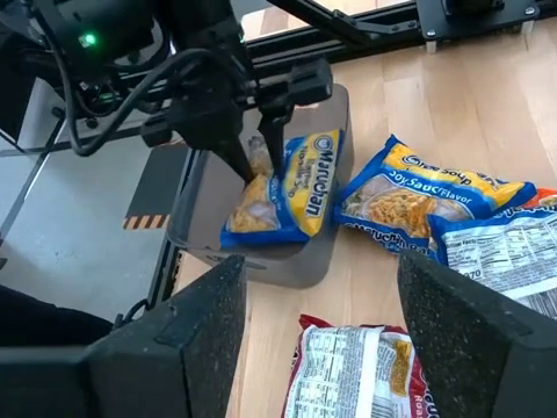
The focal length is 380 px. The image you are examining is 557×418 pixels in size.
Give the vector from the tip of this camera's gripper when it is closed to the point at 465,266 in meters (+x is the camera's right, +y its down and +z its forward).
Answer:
(0.128, 0.024, 0.166)

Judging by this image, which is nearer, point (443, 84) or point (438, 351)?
point (438, 351)

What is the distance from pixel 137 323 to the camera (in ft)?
0.213

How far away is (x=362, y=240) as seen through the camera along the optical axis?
36.4 cm

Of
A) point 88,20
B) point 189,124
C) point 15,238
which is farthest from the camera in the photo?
point 15,238

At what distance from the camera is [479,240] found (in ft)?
0.907

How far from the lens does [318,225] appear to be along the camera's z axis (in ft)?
1.127

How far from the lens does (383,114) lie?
448mm

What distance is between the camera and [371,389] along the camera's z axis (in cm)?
26.2

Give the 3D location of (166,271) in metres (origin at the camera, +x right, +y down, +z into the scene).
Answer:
(-0.126, 0.070, 0.424)

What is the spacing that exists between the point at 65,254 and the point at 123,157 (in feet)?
1.829

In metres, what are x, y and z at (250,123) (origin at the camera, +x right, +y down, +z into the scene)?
(-0.033, -0.100, 0.440)

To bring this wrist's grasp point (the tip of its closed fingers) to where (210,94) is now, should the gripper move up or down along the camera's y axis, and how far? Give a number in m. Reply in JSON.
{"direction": "up", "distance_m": 0.106}

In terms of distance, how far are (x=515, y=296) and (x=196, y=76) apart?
281mm

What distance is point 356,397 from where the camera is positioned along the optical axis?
0.260 metres

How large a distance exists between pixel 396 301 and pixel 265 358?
126 millimetres

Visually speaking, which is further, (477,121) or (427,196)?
(477,121)

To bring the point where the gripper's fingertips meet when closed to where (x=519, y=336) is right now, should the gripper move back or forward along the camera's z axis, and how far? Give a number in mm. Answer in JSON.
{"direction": "back", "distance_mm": 49}

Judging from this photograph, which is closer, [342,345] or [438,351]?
[438,351]

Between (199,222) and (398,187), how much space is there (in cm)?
23.5

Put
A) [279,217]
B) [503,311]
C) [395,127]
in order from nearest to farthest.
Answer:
[503,311]
[279,217]
[395,127]

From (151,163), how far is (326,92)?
1676 millimetres

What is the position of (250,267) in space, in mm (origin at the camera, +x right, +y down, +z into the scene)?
(-25, 53, 339)

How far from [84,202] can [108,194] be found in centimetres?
13.5

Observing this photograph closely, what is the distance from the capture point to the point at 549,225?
0.858 feet

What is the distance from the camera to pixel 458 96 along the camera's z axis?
1.389 feet

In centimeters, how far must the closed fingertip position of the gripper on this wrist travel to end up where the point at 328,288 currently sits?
25.0
